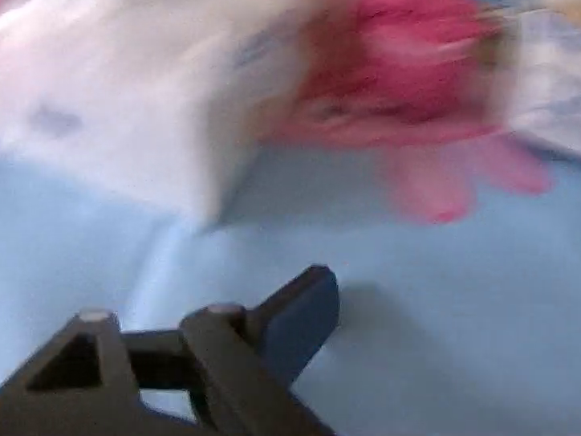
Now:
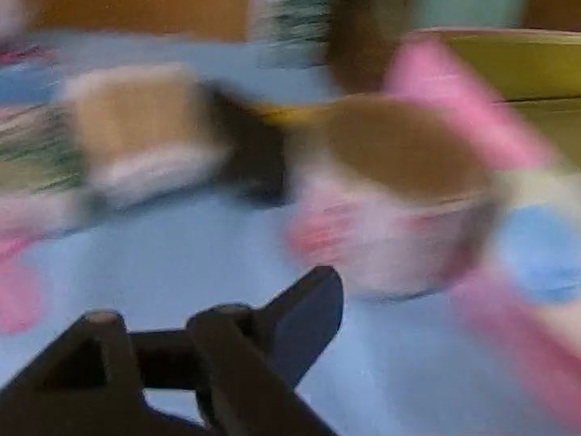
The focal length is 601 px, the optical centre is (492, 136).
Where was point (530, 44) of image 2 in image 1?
out of view
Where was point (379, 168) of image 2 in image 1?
out of view
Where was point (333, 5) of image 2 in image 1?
out of view
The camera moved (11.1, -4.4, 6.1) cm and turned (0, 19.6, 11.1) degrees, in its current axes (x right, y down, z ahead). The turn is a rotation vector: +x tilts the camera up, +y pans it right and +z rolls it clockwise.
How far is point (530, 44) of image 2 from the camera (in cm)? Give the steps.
Match in image 1: out of view, so can't triangulate
Estimated depth: about 41.1 cm
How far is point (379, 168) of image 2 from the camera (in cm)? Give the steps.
Match in image 1: out of view, so can't triangulate
Estimated depth: about 23.7 cm
